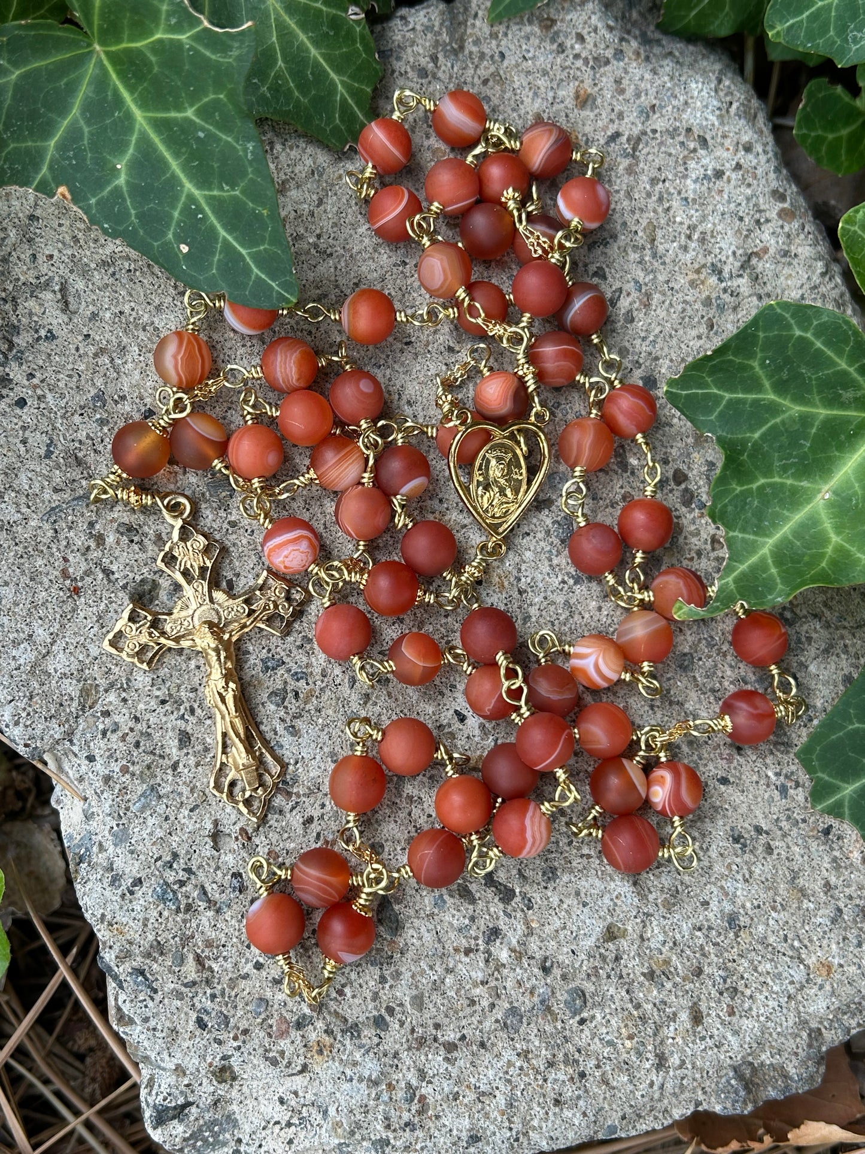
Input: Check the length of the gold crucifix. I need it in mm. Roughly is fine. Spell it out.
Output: forty-six millimetres
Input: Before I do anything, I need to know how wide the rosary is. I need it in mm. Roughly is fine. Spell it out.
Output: ninety-nine millimetres
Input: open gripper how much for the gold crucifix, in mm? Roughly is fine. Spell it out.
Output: twenty-nine millimetres
